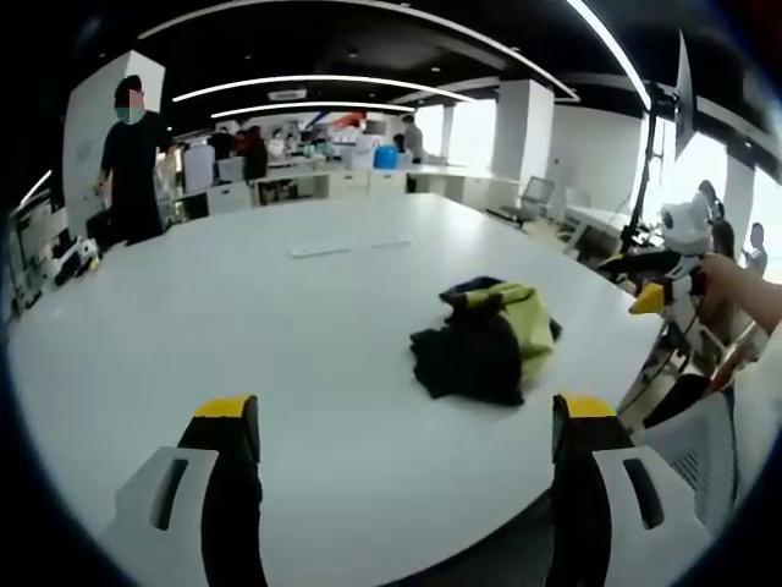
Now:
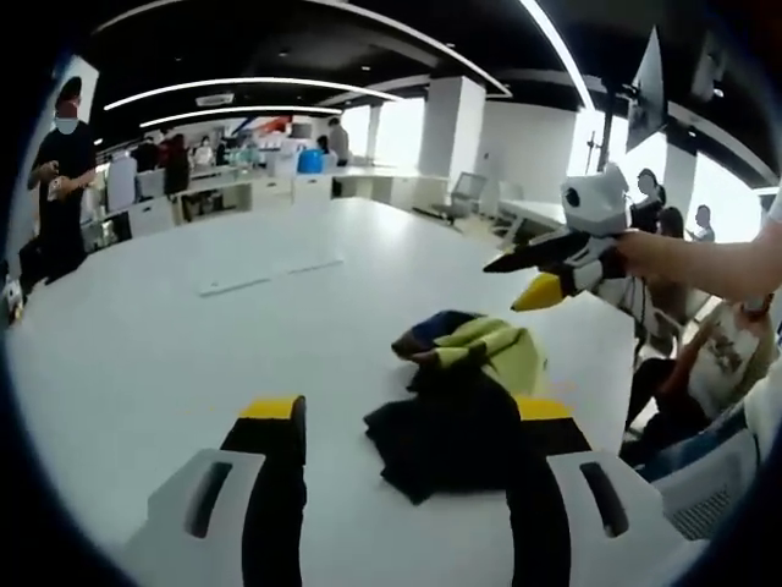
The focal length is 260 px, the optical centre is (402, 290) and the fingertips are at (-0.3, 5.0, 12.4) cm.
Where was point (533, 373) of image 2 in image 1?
[535, 321]
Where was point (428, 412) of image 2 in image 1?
[455, 336]
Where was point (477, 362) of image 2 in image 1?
[494, 307]
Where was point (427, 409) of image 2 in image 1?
[455, 334]
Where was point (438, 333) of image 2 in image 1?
[472, 288]
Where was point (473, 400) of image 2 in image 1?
[487, 330]
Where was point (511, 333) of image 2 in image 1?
[522, 291]
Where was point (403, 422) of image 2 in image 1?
[437, 342]
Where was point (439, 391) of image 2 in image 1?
[465, 323]
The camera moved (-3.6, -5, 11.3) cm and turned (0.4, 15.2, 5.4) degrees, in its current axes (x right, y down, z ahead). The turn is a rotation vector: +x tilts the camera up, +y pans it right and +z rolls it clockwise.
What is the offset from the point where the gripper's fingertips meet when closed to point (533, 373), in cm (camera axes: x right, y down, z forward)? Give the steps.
Same point in image 1: (535, 321)
Lens distortion: large, but it has little effect on this depth
With the camera's turn undone = (535, 321) rotated by (-0.4, -15.2, -5.4) degrees = (459, 311)
Parallax in x = 459 - 533 = -74 px
Pixels from centre = 459 - 402 = 57 px
Depth = (focal length * move right - pixels from centre * move ahead) / parallax = (260 * (-3.6) - 57 * 11.3) / (-74) = (-936 - 644.1) / (-74) = -1580.1 / (-74) = 21.4 cm
Right of the camera ≈ 12.4 cm
Down from the camera ≈ 7.9 cm
Offset = (right, down, depth) - fingertips = (12.4, 7.9, 21.4) - (-0.3, 5.0, 12.4) = (12.7, 2.9, 9.0) cm
Between the fingers? no
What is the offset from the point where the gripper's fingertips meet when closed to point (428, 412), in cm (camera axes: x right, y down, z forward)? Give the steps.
Same point in image 1: (455, 336)
Lens distortion: too large to triangulate
Depth ≈ 21.1 cm
Right of the camera ≈ 2.3 cm
Down from the camera ≈ 10.8 cm
Offset = (right, down, depth) - fingertips = (2.3, 10.8, 21.1) - (-0.3, 5.0, 12.4) = (2.6, 5.8, 8.7) cm
Between the fingers? no
